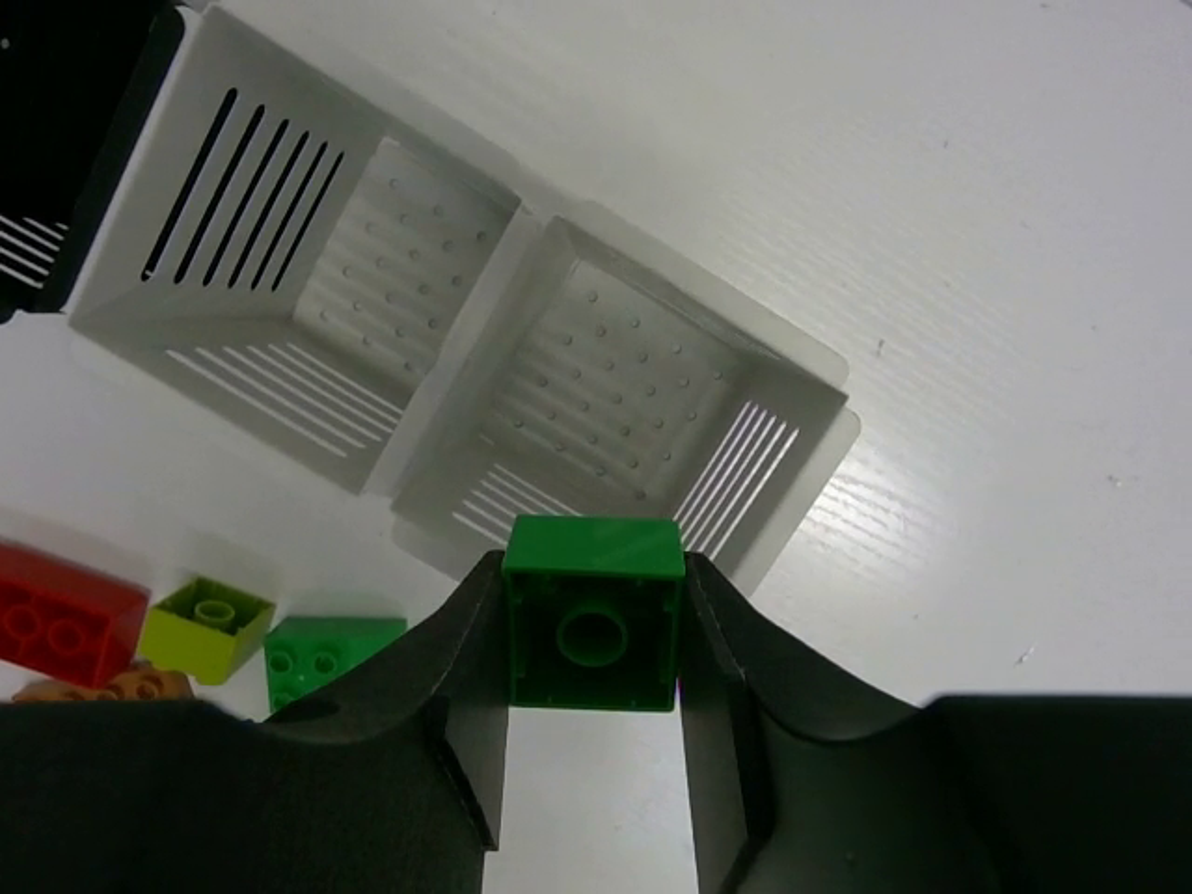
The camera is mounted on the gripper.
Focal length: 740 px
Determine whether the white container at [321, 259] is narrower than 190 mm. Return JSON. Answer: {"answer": true}
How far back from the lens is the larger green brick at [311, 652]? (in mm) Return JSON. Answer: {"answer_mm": 264}
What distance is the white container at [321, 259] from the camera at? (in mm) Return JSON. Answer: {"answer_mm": 254}
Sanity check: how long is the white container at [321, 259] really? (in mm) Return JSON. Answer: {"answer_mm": 162}
